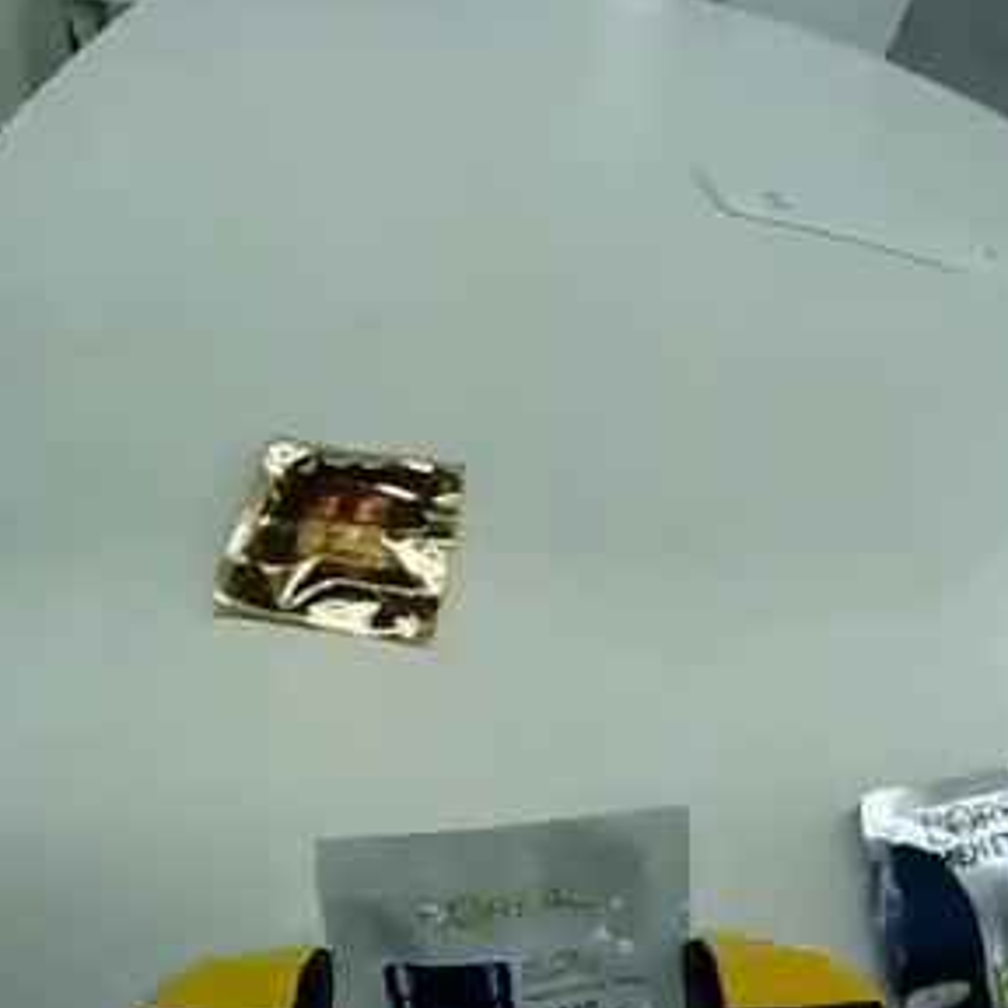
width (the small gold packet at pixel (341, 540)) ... 6.4 centimetres.
